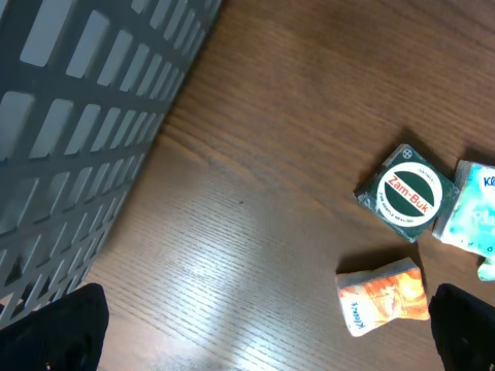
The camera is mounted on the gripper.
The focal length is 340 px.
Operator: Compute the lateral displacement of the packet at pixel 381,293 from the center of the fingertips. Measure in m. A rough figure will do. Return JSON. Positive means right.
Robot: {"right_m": 0.10}
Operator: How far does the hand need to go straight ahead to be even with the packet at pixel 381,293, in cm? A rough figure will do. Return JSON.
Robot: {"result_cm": 15}
